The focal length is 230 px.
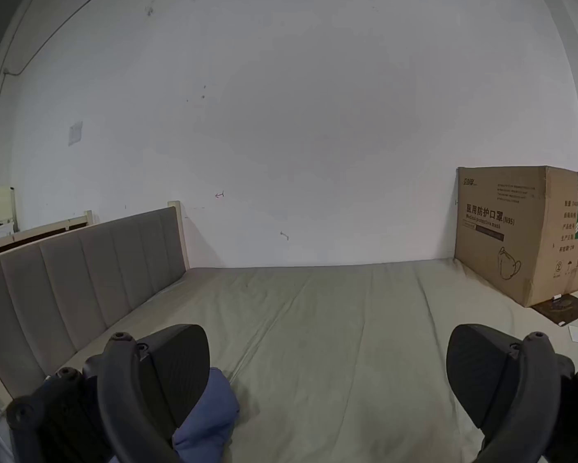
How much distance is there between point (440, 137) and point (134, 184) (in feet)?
5.781

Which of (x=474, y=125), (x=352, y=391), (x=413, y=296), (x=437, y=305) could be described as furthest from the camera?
(x=474, y=125)

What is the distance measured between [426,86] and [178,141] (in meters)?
1.355

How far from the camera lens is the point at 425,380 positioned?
38.4cm

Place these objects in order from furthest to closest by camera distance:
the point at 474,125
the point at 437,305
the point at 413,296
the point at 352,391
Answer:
the point at 474,125 > the point at 413,296 > the point at 437,305 > the point at 352,391

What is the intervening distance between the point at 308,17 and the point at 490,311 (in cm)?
157.8

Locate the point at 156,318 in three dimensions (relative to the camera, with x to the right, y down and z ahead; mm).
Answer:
(-493, 313, 743)

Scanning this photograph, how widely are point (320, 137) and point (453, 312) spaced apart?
928 millimetres

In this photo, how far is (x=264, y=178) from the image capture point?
44.56 inches

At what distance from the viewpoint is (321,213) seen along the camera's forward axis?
1129 mm

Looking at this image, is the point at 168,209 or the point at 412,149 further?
the point at 168,209

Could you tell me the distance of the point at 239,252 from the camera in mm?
1236

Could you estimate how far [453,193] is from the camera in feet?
3.282

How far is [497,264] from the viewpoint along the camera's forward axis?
67.8 centimetres

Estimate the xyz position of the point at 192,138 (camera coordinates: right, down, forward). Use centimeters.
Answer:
(-53.7, -48.5, 114.1)

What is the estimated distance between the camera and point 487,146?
901mm

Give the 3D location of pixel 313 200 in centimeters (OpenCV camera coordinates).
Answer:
(11.6, -15.2, 112.0)

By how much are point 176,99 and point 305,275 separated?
3.890ft

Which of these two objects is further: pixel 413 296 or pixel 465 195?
pixel 465 195

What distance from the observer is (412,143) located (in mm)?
984

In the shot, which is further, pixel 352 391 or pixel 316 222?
pixel 316 222

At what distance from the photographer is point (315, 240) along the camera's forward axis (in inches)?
45.77

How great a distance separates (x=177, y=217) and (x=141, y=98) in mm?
807
